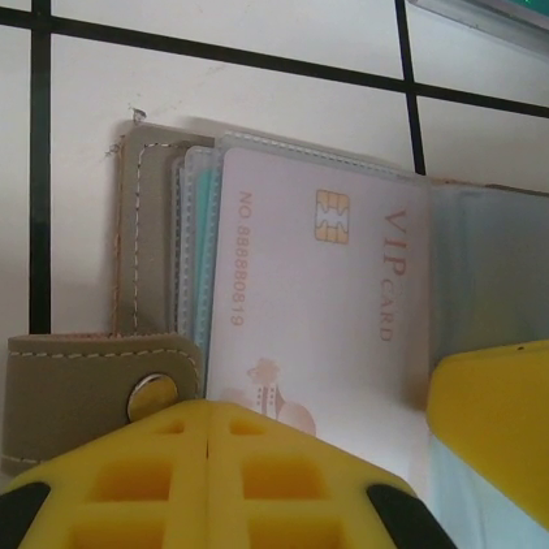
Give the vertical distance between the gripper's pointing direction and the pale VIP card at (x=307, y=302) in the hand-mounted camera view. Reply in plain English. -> 0.5 inches up.
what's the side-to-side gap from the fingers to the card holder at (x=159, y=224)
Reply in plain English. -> Roughly 0.4 inches to the left.
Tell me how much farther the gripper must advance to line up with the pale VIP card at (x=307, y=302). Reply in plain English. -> Something like 0.8 inches.
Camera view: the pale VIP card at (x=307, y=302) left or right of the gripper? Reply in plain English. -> Right, as far as I can tell.
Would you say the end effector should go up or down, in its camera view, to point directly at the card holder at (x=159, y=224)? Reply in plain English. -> Head up to aim at the card holder at (x=159, y=224).
